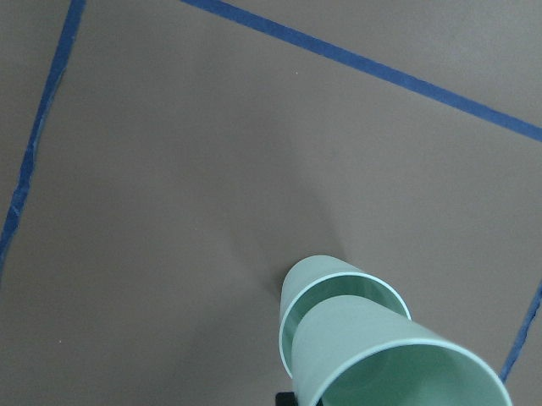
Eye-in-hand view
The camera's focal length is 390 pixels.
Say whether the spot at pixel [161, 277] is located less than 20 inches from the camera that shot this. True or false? true
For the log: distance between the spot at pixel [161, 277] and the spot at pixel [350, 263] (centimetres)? approximately 13.9 centimetres
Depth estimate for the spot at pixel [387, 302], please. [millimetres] approximately 266 millimetres
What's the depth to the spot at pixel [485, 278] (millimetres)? approximately 302 millimetres
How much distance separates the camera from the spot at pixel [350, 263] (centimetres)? approximately 29.3 centimetres
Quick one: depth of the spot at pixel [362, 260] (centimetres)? approximately 29.4 centimetres
